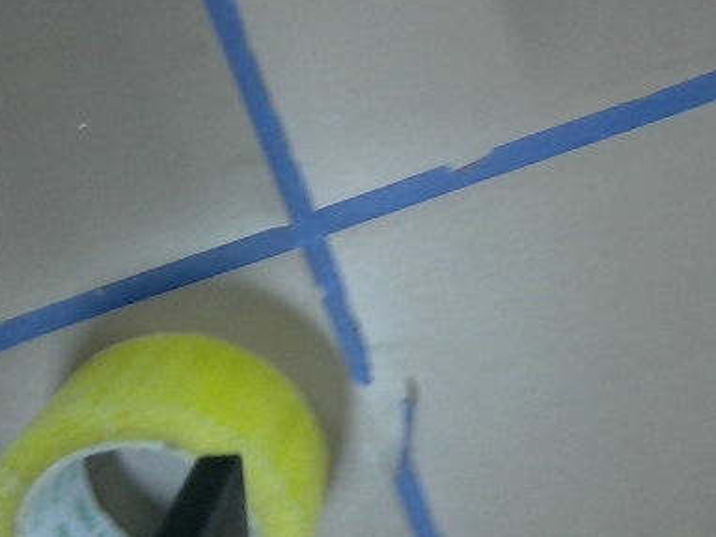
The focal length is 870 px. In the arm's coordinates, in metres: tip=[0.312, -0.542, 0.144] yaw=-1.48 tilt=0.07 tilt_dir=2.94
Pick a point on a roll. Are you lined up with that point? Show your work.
Roll: pixel (183, 398)
Spot straight below the gripper: (483, 255)
Error right in the picture ~ -0.094 m
Error up in the picture ~ -0.032 m
Picture right, in the arm's axes = (cos(yaw), sin(yaw)) = (cos(-1.48), sin(-1.48)) = (0.091, -0.996)
Picture up, in the arm's axes = (-sin(yaw), cos(yaw)) = (0.996, 0.091)
Move = error right * picture right + error up * picture up = -0.094 * (0.091, -0.996) + (-0.032) * (0.996, 0.091) = (-0.040, 0.091) m
Target = tip + move = (0.312, -0.542) + (-0.040, 0.091) = (0.272, -0.451) m
Length of the move = sqrt((-0.040)**2 + 0.091**2) = 0.099 m
Lined up (within 0.02 m)? 0.099 >= 0.02, so no
